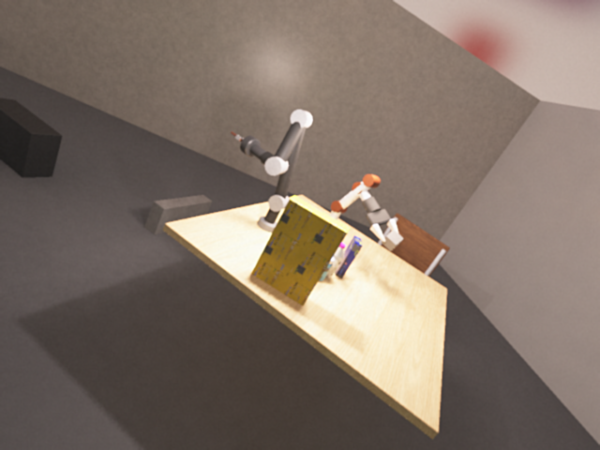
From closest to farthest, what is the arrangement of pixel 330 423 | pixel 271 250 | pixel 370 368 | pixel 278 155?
1. pixel 370 368
2. pixel 271 250
3. pixel 278 155
4. pixel 330 423

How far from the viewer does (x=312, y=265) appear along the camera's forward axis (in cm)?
113.9

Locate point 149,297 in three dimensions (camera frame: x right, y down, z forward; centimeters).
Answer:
(-79.9, 38.6, 189.0)

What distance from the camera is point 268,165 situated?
136.3 cm

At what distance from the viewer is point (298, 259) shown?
1.147m

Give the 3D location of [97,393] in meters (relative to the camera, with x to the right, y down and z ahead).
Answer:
(-0.760, 0.633, 1.339)

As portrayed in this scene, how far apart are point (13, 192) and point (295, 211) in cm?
195.9

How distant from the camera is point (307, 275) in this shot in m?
1.153

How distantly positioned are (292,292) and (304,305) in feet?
0.198

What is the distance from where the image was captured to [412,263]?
2449 millimetres

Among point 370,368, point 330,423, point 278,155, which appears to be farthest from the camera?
point 330,423

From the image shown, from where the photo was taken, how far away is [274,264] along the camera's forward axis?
1.175m

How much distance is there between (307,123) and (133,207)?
1.729 metres

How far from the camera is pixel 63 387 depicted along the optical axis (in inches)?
51.11

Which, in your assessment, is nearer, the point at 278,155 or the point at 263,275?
the point at 263,275

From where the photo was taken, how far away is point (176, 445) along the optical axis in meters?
1.310

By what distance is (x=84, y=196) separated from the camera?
7.940 feet

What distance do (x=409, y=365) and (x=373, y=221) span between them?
65.0cm

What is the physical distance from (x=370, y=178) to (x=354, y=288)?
512 millimetres

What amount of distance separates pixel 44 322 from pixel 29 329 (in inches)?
2.48

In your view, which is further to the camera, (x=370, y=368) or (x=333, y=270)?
(x=333, y=270)

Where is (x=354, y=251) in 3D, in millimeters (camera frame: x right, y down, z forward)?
(225, 110, 1461)
